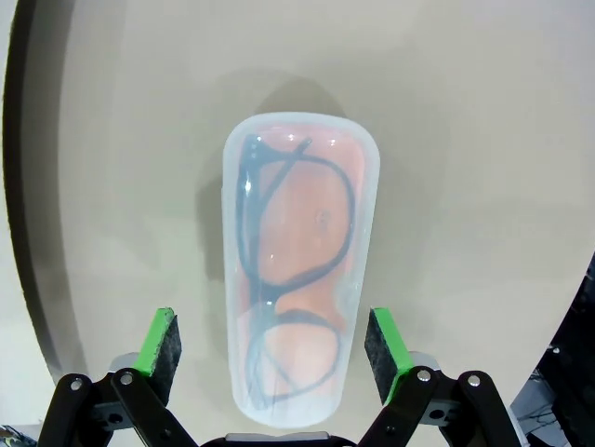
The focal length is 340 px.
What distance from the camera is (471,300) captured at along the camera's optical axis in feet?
0.569

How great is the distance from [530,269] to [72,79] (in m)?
0.274

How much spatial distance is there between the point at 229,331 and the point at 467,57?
0.187 m

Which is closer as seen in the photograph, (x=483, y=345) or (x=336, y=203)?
(x=336, y=203)

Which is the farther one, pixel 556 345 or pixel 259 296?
pixel 556 345

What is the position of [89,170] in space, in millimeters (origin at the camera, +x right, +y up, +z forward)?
(-108, 31, 149)

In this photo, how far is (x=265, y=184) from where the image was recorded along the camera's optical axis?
0.145 m

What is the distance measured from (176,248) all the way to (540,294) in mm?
219

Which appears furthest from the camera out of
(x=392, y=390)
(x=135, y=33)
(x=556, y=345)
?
(x=556, y=345)

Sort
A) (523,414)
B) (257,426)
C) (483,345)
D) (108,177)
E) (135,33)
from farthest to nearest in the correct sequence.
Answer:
1. (523,414)
2. (257,426)
3. (483,345)
4. (108,177)
5. (135,33)

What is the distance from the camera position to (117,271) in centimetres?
17.0

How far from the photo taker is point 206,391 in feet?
0.668

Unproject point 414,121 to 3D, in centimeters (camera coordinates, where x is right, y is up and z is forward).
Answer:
(5.2, 4.9, 13.9)

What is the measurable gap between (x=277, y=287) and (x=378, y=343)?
60 millimetres

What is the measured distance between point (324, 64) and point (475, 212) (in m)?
0.102

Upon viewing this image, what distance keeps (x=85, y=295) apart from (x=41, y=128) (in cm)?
10.4

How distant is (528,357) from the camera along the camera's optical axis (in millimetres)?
192

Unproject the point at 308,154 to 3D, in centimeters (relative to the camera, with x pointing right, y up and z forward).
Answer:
(0.4, 3.3, 14.3)

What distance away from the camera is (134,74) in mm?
132

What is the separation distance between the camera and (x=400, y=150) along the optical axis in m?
0.144

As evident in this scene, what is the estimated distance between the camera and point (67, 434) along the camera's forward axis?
0.201 ft

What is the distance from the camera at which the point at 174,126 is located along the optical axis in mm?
141

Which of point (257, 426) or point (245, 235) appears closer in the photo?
point (245, 235)
